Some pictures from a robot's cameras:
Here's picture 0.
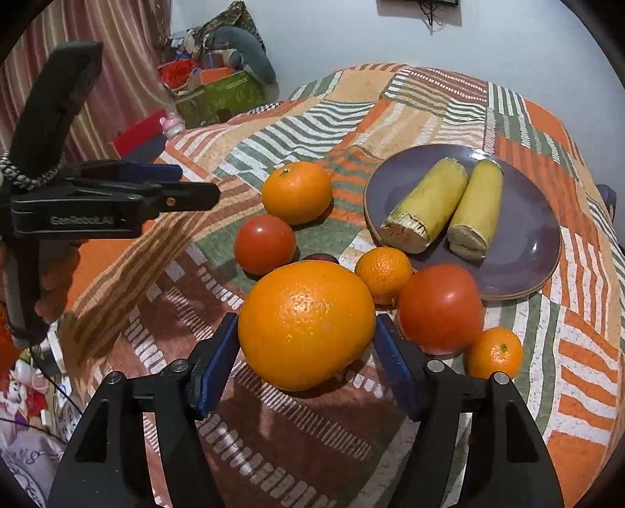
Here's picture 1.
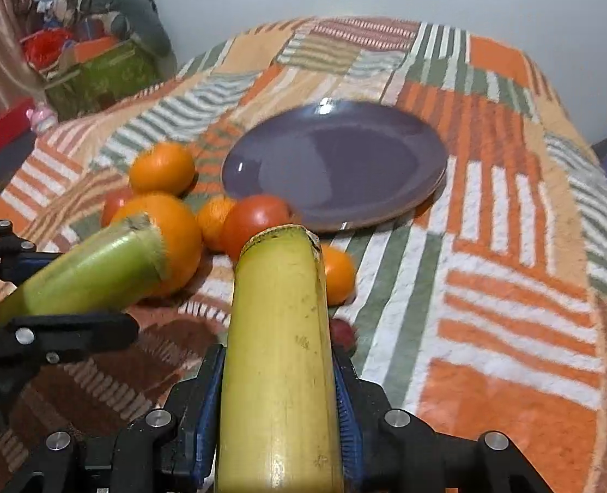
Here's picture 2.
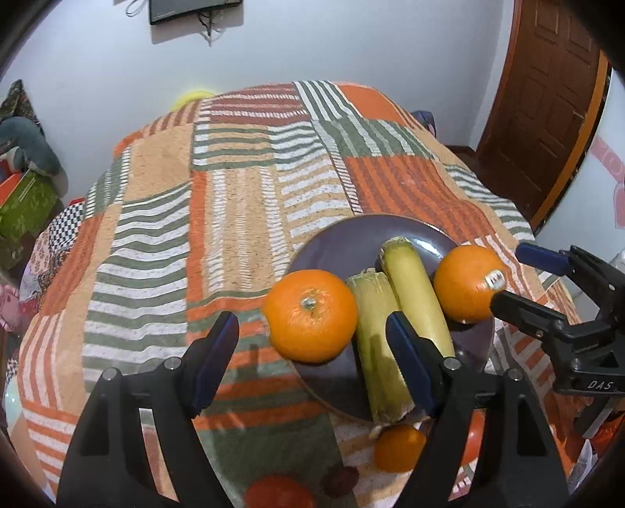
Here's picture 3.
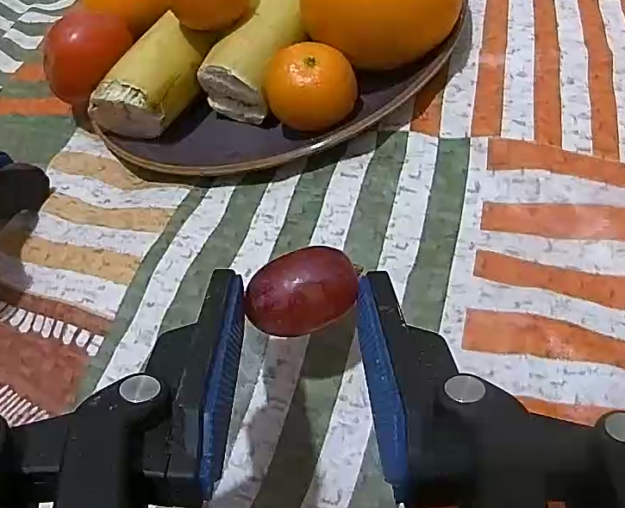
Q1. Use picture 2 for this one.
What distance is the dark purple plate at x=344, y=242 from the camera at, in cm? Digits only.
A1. 21.9

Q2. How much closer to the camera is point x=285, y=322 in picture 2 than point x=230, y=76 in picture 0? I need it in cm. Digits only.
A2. 95.6

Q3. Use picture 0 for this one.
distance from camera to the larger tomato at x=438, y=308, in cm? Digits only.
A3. 9.8

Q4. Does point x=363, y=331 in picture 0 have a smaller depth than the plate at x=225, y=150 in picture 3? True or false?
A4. True

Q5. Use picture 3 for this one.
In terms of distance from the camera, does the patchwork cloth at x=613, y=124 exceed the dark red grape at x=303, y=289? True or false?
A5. True

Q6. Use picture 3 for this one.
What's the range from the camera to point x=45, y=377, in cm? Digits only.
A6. 16.2

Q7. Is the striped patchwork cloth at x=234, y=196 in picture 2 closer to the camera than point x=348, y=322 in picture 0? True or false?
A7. False

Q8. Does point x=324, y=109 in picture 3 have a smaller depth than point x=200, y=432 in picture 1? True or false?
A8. False

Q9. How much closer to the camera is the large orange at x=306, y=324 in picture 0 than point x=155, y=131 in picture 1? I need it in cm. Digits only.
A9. 30.9

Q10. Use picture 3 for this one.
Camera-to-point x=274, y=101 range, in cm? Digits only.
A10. 19.1

